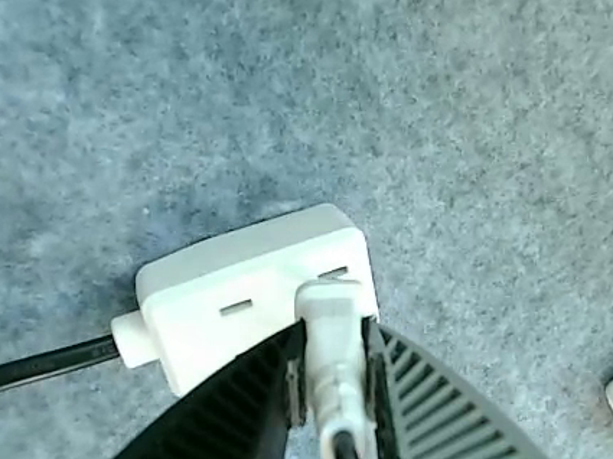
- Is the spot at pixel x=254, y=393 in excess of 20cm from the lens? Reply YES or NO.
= NO
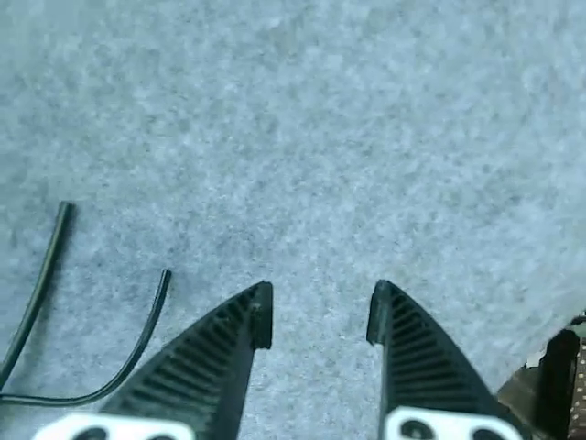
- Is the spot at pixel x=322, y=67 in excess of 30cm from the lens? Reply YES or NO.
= NO
